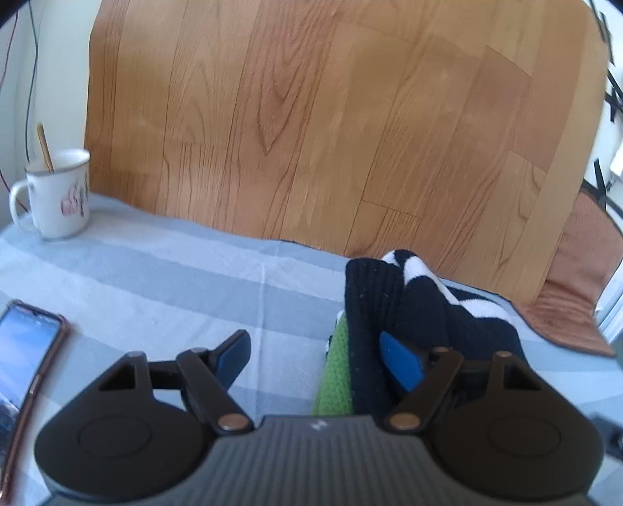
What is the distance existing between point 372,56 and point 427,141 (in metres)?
0.119

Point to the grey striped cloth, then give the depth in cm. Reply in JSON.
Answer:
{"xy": [175, 280], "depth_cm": 23.9}

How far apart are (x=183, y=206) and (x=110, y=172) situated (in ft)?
0.388

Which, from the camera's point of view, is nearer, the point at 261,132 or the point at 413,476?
the point at 413,476

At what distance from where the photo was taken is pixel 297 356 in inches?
8.40

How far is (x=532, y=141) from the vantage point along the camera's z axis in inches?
11.48

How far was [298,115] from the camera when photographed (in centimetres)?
28.3

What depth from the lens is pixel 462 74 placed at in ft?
0.826

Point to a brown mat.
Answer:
[576, 295]

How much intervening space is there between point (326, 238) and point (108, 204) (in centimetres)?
29.8

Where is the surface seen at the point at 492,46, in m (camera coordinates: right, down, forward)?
(0.211, -0.268, 0.227)

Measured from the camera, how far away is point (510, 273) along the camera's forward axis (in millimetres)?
396

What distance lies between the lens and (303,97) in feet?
0.894

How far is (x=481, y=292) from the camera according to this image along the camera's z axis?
0.410 metres

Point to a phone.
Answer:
[27,350]

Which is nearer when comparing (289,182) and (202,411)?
(202,411)

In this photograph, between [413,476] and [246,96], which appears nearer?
[413,476]

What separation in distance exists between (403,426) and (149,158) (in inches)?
14.25

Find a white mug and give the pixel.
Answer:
[54,194]

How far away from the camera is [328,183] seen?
330mm

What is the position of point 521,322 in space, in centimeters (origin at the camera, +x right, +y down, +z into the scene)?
(31.3, 8.6, 36.2)
